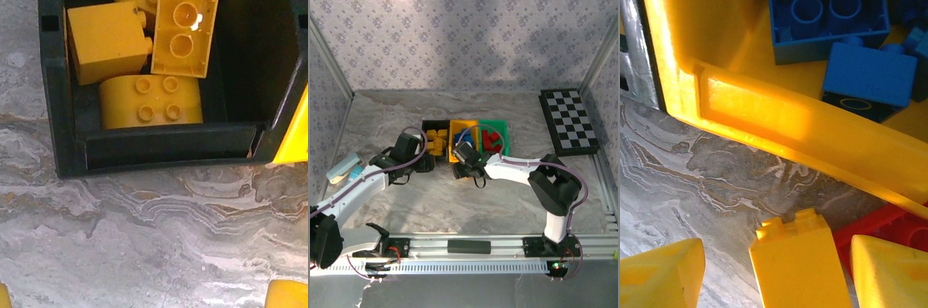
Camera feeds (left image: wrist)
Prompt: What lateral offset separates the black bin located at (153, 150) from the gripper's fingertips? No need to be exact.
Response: Right 1 centimeter.

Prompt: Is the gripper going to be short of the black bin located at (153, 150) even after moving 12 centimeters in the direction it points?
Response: No.

